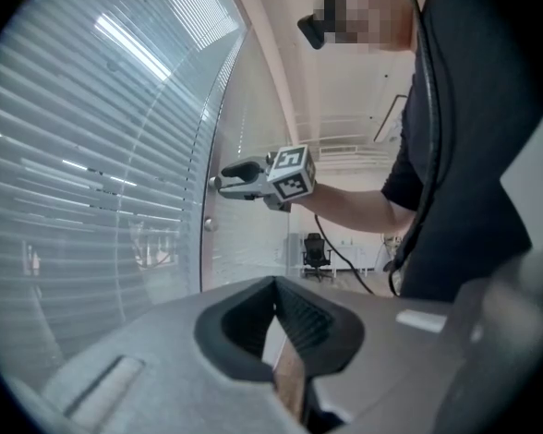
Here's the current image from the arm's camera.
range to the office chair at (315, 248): 2985 mm.
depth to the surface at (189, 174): 275 mm.
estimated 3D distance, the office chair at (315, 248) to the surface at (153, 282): 3086 mm.
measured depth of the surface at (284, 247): 1201 mm.
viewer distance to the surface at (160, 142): 196 mm.
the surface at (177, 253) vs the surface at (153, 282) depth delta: 57 mm.
